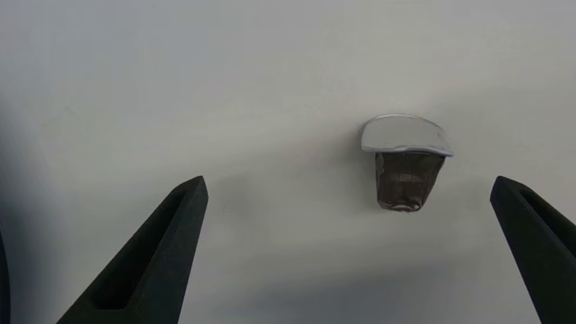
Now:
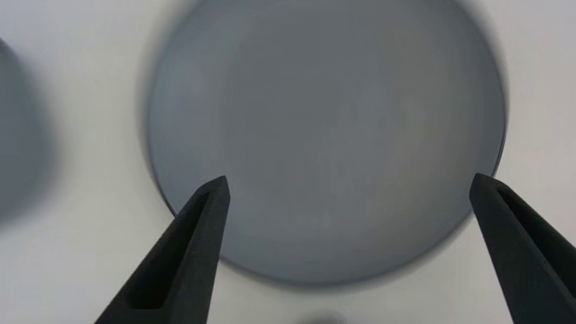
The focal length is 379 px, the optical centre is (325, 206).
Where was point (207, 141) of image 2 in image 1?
out of view
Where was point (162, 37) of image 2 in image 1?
out of view
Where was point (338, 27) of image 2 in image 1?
out of view
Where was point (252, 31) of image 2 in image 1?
out of view
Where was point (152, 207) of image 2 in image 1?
out of view
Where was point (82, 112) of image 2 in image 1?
out of view
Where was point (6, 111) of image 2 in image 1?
out of view
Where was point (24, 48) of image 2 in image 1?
out of view
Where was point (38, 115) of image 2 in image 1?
out of view
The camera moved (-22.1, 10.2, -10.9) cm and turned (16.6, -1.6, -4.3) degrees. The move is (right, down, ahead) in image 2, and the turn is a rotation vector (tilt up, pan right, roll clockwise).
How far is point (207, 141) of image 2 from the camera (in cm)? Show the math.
Same point in image 1: out of view, so can't triangulate
Depth ≈ 25.1 cm
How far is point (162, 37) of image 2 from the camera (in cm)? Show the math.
Same point in image 1: out of view, so can't triangulate
Depth ≈ 27.4 cm
